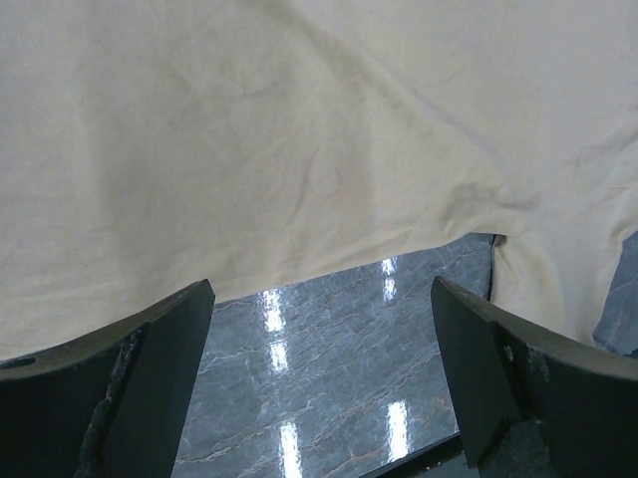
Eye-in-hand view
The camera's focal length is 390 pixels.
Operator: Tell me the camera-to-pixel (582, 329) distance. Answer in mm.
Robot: around 393 millimeters
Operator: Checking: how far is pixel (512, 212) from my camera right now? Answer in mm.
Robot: around 317 millimeters
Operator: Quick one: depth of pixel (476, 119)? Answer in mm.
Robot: around 288 millimeters
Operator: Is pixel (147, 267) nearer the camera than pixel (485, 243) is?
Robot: yes
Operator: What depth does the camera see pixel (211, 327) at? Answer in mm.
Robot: around 229 millimeters
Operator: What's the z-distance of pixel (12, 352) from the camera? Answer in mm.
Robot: around 188 millimeters
